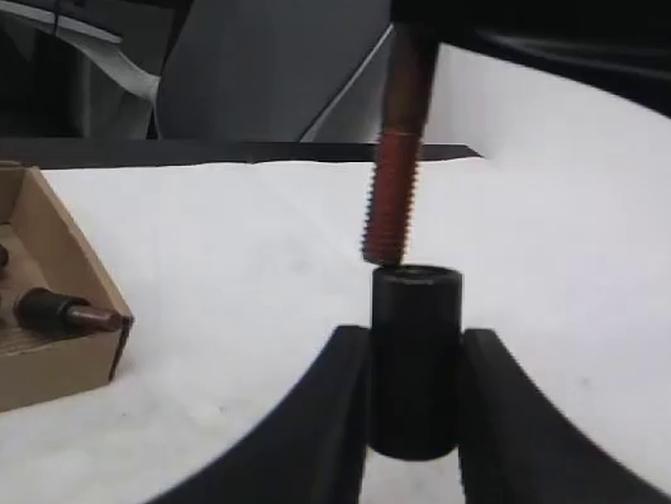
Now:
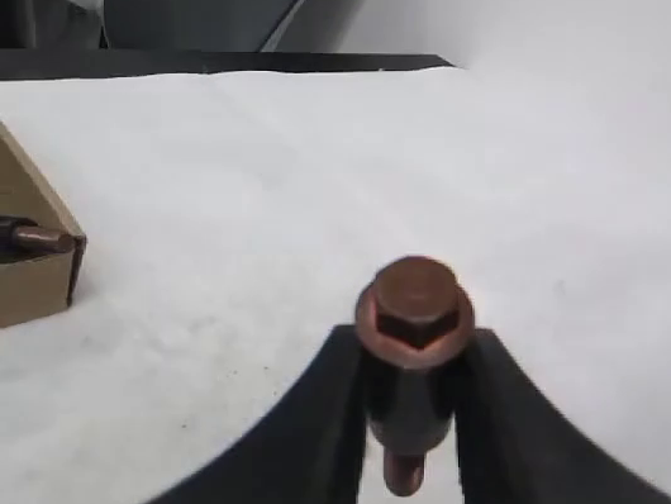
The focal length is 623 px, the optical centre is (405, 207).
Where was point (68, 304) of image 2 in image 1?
[110, 380]
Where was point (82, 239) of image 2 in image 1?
[130, 319]
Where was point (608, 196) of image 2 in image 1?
[632, 289]
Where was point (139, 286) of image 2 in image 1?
[176, 365]
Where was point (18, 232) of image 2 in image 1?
[72, 310]
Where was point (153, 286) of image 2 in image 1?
[189, 365]
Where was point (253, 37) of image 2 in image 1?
[295, 128]
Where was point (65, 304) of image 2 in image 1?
[107, 380]
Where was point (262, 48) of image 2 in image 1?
[302, 139]
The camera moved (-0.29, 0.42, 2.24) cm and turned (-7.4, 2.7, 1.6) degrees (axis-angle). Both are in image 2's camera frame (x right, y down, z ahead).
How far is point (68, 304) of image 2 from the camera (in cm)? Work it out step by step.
Same point in image 1: (110, 380)
Lens distortion: small
Corrected for the turn = (110, 380) rotated by (7.4, -2.7, -1.6) degrees = (86, 307)
Parallax in x = 86 - 68 = 18 px
Pixels from centre = 86 - 405 = -319 px
Depth = (focal length · move right - pixels from centre · move ahead) / parallax = (623 · (-0.29) - (-319) · 2.24) / 18 = (-180.67 - (-714.56)) / 18 = 533.89 / 18 = 29.7 cm
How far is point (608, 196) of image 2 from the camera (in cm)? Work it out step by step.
Same point in image 1: (632, 289)
Lens distortion: small
Corrected for the turn = (632, 289) rotated by (7.4, -2.7, -1.6) degrees = (599, 202)
Parallax in x = 599 - 608 = -9 px, too small to triangulate
Depth by eye ≈ 63.0 cm
